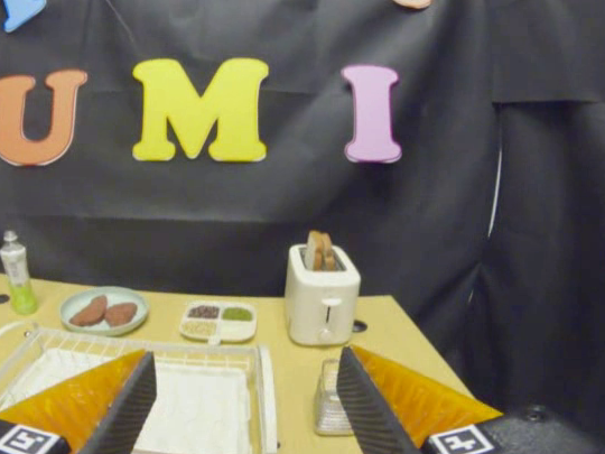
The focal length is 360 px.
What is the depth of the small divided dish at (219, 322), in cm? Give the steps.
True span ≈ 15.7 cm
Edges: (181, 319), (256, 325)
Span in pixels = √((256 − 181)² + (325 − 319)²) = 75 px
Distance = focal length × true span ÷ span in pixels = 360 × 15.7 ÷ 75 = 75.4 cm
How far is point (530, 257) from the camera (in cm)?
76.3
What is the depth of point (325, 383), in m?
0.43
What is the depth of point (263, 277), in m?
0.98
